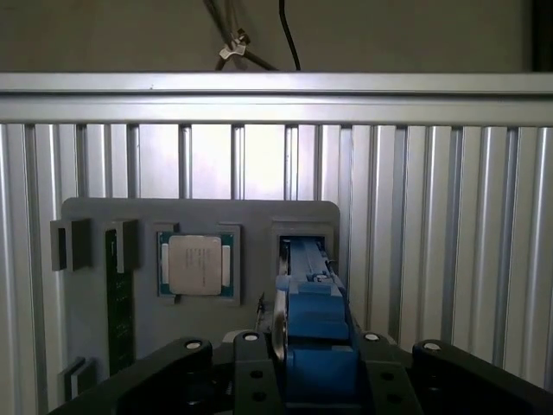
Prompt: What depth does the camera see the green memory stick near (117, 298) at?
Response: 9.2 inches

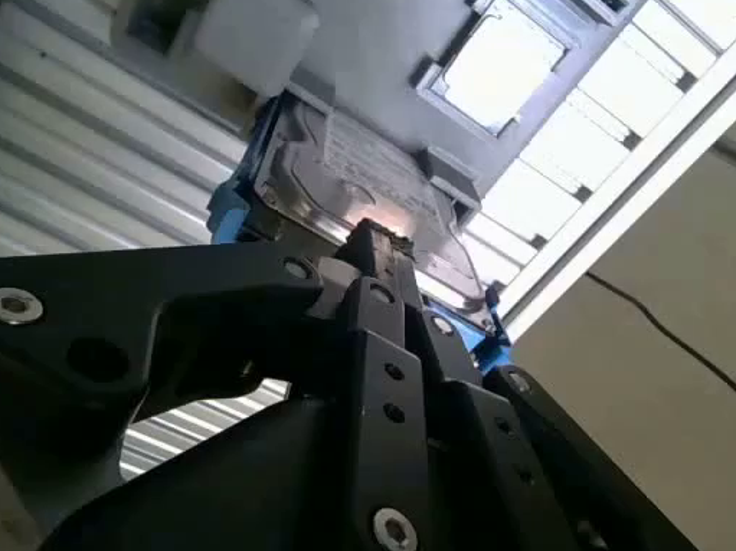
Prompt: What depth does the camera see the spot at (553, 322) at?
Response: 53.5 inches

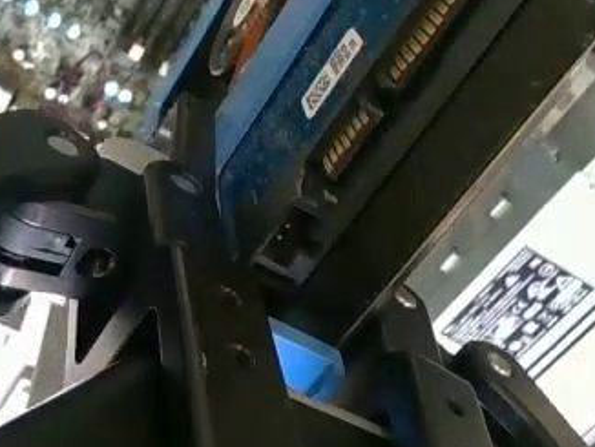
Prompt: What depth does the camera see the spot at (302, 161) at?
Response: 4.3 inches

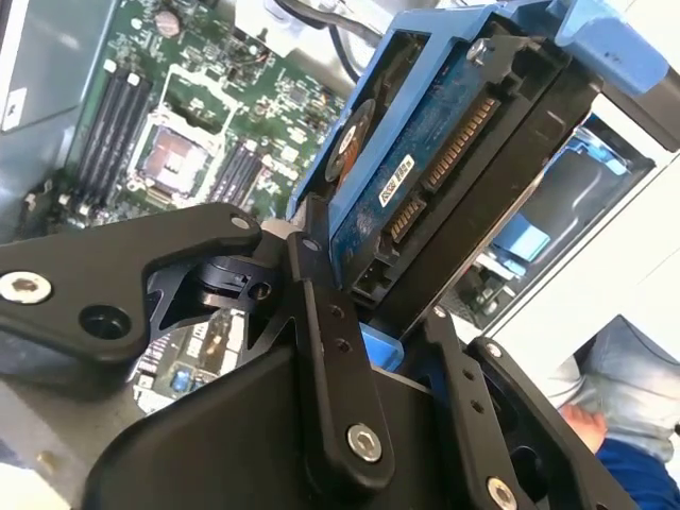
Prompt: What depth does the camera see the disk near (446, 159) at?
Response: 3.9 inches

